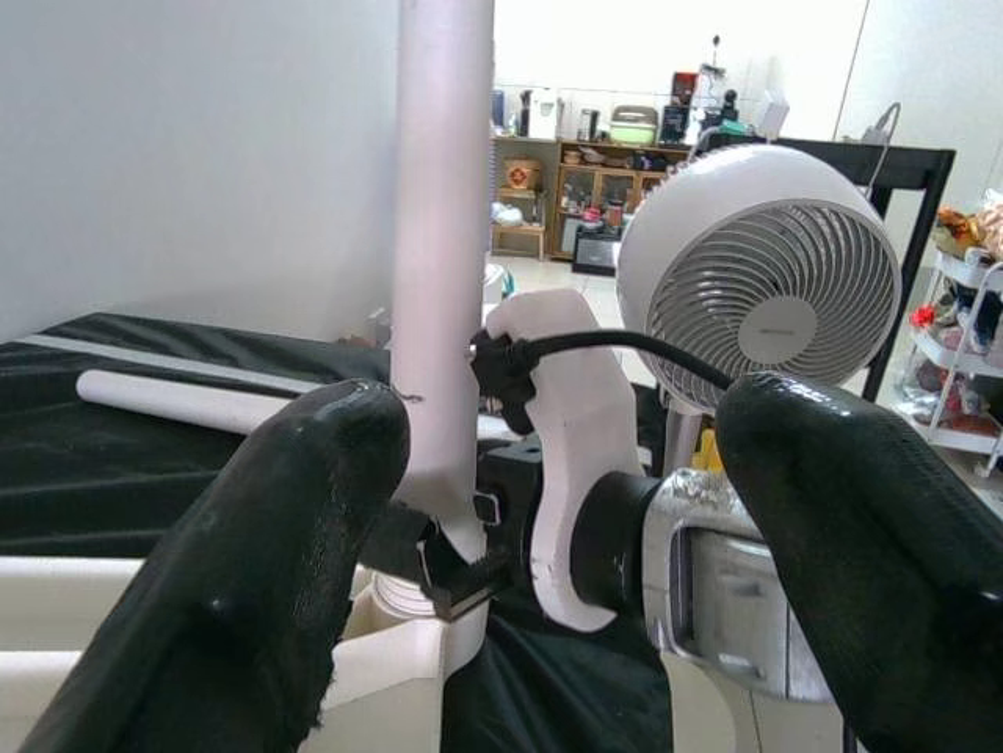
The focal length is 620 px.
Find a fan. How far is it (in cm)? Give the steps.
Pixel: (757, 259)
Endpoints: (642, 206), (892, 322)
Span in the image = √((892 − 642)² + (322 − 206)²) = 276 px
Actual span ≈ 20.4 cm
Depth = focal length × actual span ÷ span in the image = 620 × 20.4 ÷ 276 = 45.8 cm
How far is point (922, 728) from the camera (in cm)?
6.2
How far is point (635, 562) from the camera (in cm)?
19.7
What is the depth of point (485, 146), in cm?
24.4
